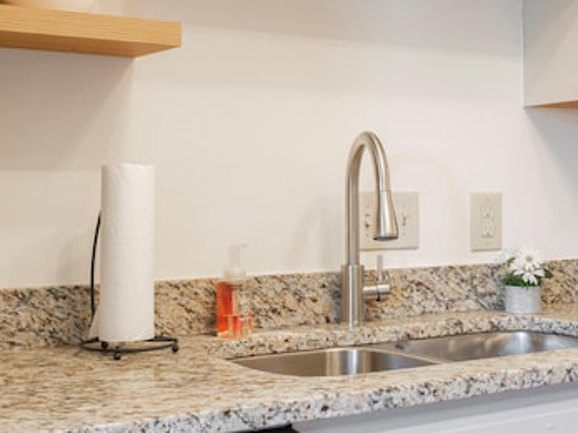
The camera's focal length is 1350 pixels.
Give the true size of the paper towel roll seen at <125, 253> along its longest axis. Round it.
Around 0.3 m.
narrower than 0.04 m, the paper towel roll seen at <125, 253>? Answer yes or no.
No.
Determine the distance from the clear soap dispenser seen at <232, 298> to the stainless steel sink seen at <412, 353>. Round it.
Around 0.3 m.
